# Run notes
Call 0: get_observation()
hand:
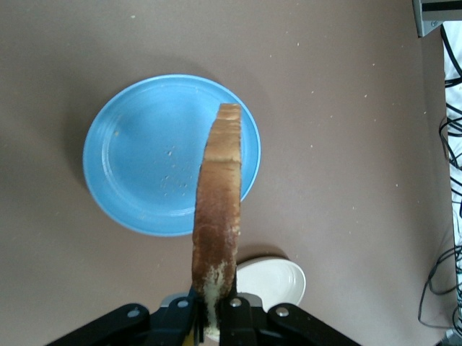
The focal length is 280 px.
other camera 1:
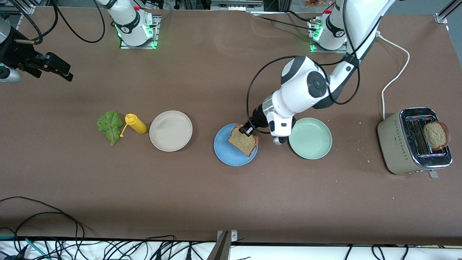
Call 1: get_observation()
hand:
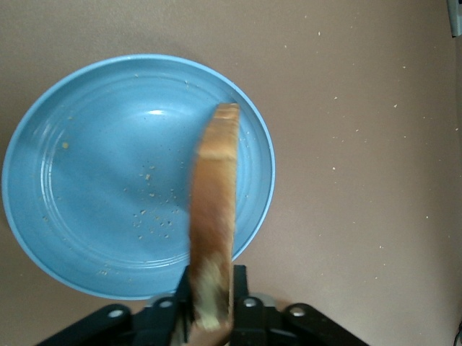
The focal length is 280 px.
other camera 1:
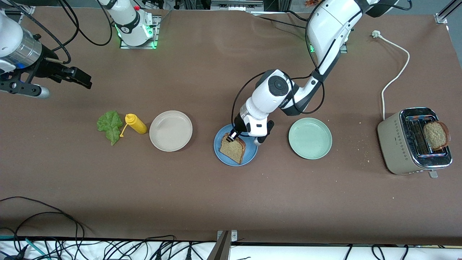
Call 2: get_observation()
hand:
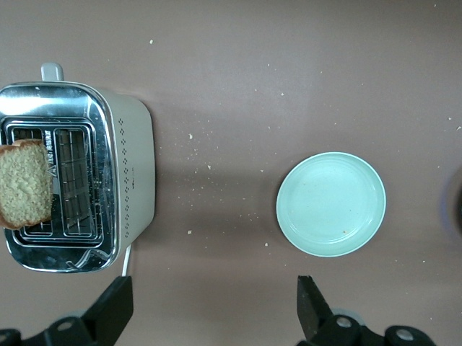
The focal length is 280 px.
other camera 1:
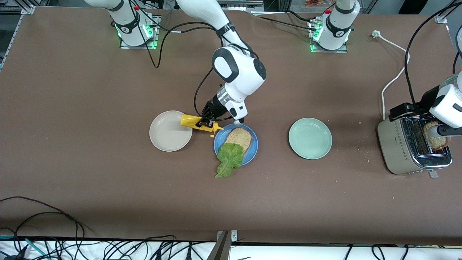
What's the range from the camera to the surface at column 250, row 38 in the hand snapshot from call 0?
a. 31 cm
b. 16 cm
a
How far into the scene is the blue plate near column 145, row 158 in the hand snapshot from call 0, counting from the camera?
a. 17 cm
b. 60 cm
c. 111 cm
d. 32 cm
d
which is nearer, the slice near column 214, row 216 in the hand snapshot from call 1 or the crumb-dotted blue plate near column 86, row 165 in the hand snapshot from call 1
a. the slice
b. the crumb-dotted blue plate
a
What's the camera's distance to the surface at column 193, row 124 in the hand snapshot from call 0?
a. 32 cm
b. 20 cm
a
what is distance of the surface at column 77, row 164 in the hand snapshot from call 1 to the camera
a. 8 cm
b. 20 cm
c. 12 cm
b
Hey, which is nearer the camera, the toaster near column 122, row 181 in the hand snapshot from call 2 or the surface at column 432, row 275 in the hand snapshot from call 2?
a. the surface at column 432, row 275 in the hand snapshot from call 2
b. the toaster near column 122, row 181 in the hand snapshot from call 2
b
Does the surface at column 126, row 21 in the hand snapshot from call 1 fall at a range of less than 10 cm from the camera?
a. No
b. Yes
a
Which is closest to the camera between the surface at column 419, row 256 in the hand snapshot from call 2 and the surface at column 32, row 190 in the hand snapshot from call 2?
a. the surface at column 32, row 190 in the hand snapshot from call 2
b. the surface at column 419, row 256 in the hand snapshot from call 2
a
